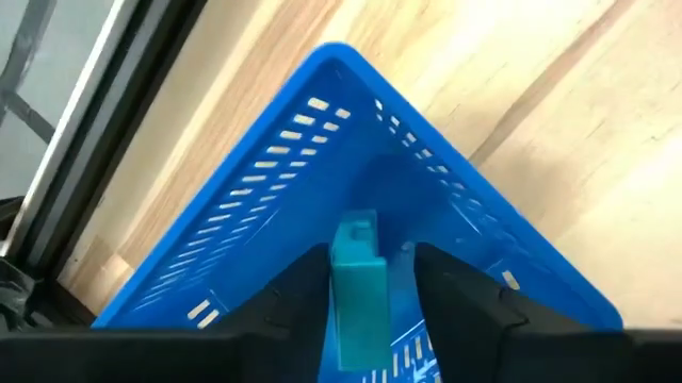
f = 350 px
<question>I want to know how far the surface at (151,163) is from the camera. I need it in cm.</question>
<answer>about 17.6 cm</answer>
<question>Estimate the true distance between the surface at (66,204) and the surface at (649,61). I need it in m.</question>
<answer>about 0.261 m</answer>
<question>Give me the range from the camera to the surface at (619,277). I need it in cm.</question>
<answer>about 13.6 cm</answer>
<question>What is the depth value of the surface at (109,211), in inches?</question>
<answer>about 7.5 in</answer>
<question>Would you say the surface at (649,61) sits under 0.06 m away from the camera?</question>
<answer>no</answer>
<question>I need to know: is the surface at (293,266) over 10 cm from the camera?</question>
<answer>no</answer>
